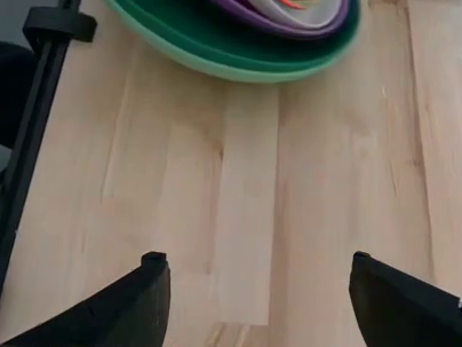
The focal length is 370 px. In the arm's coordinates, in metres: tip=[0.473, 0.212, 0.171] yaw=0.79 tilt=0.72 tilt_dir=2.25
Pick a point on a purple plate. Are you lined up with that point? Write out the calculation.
Purple plate: at (254, 22)
Where the gripper would land if it went straight down: (222, 313)
Offset right in the picture ≈ 0.022 m
Offset up in the picture ≈ 0.227 m
Picture right, in the arm's axes = (cos(yaw), sin(yaw)) = (cos(0.79), sin(0.79)) = (0.704, 0.710)
Picture up, in the arm's axes = (-sin(yaw), cos(yaw)) = (-0.710, 0.704)
Move = offset right × picture right + offset up × picture up = 0.022 × (0.704, 0.710) + 0.227 × (-0.710, 0.704) = (-0.146, 0.175) m
New position = tip + move = (0.473, 0.212) + (-0.146, 0.175) = (0.327, 0.387) m
Length of the move = √((-0.146)² + 0.175²) = 0.228 m
Lined up (within 0.02 m)? 0.228 ≥ 0.02, so no
